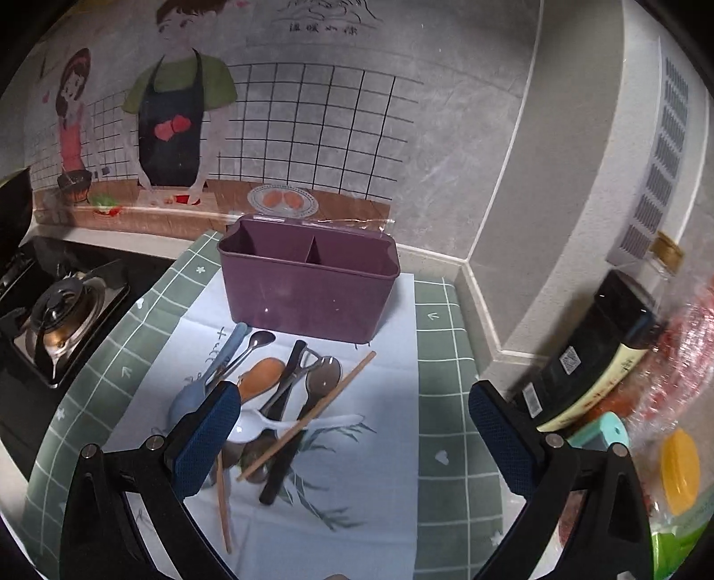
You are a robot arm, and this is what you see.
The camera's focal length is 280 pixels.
the spot at pixel x=344, y=418 / the spot at pixel x=185, y=180 distance (millimeters):
450
the spot at pixel x=343, y=319 depth (millimeters):
301
real distance the spot at pixel x=324, y=285 to the spot at pixel x=344, y=465 (millimeters):
173
the spot at pixel x=276, y=337 or the spot at pixel x=324, y=285 farther away:
spot at pixel x=276, y=337
the spot at pixel x=185, y=180 observed depth (millimeters):
374
Euclidean the spot at pixel x=533, y=112–the spot at pixel x=343, y=319 (millimeters):
371
farther from lens, the spot at pixel x=344, y=465 or the spot at pixel x=344, y=418:
spot at pixel x=344, y=418
the spot at pixel x=533, y=112 camera distance (millimeters):
237
